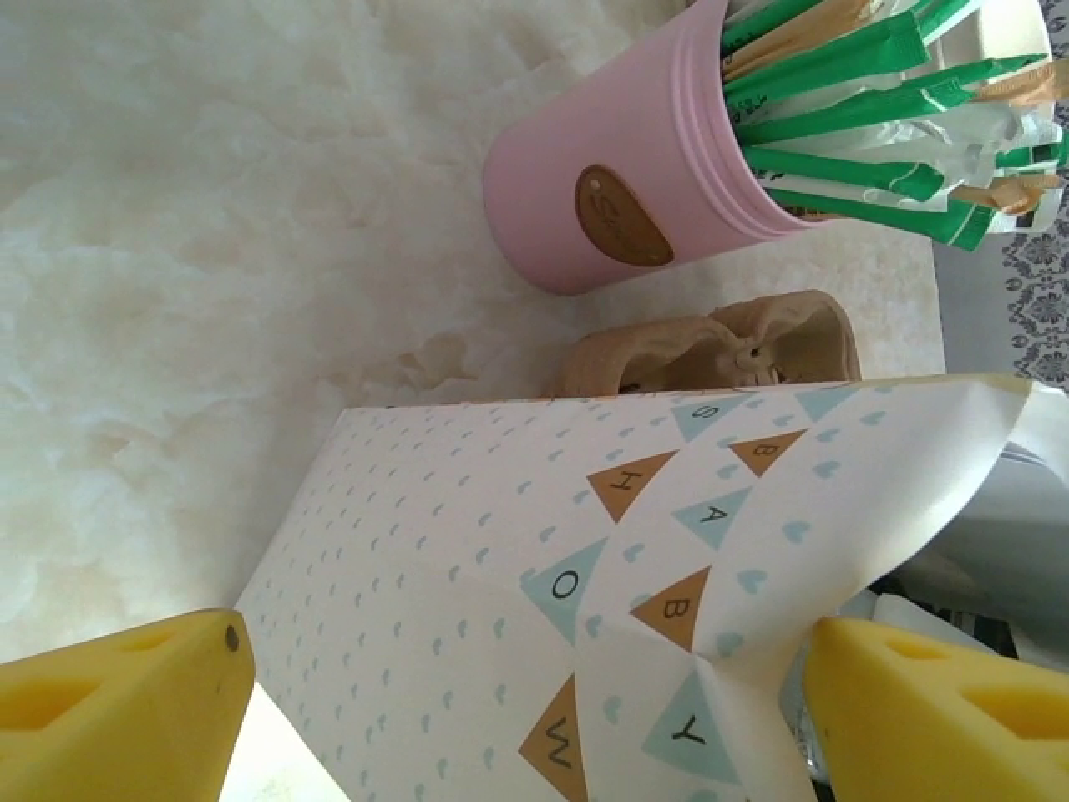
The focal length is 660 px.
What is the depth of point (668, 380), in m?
0.368
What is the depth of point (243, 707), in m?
0.094
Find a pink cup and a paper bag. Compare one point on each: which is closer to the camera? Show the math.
Pink cup: at (622, 182), depth ≈ 27.8 cm
Paper bag: at (537, 600), depth ≈ 13.1 cm
Depths: 13.1 < 27.8
Closer: paper bag
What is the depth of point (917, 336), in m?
0.642
